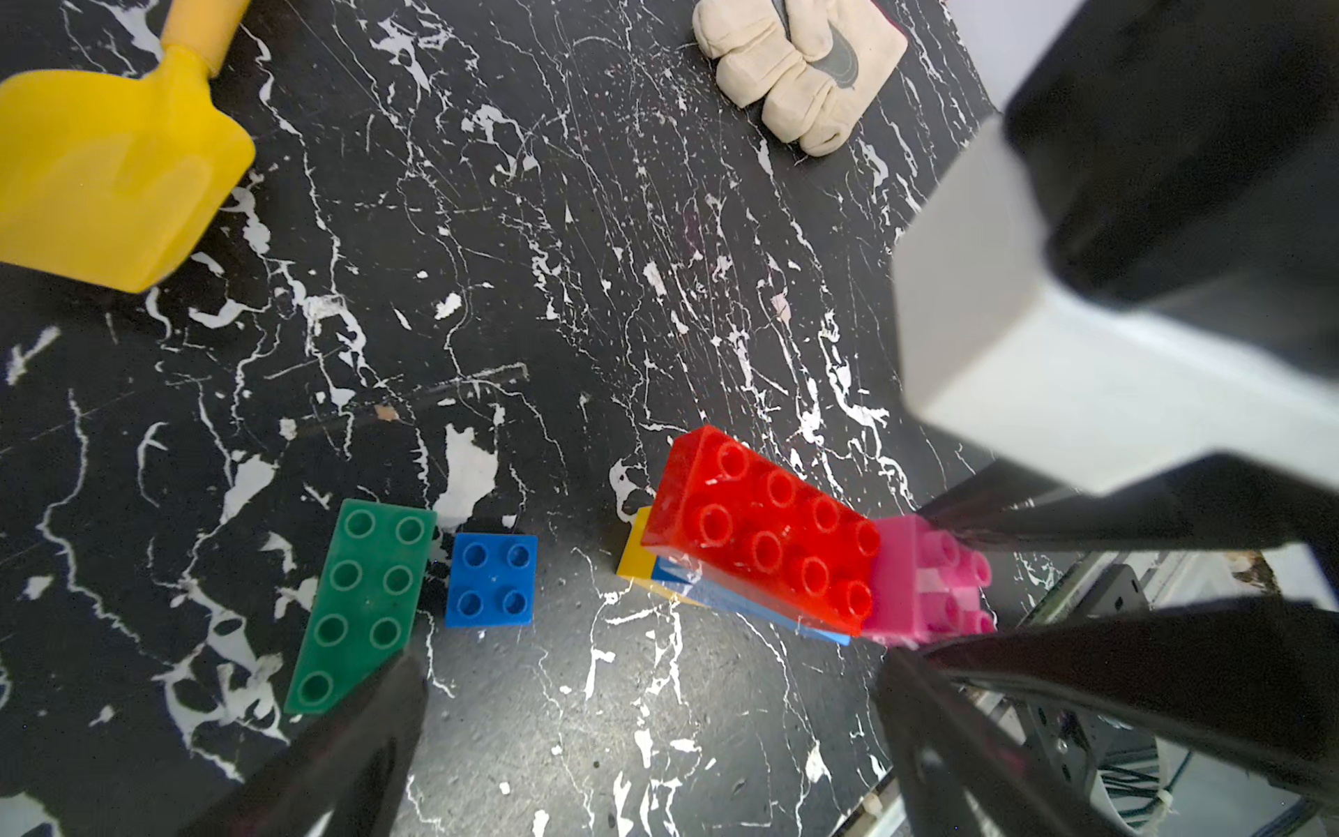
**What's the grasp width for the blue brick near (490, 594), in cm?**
~3.1 cm

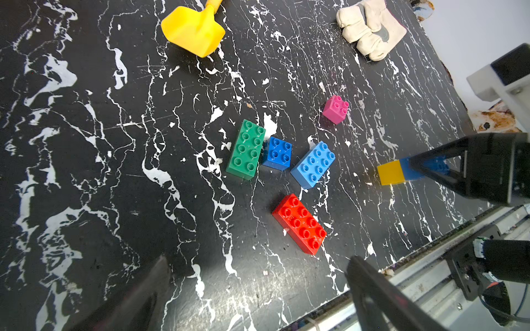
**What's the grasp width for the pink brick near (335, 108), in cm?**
~3.7 cm

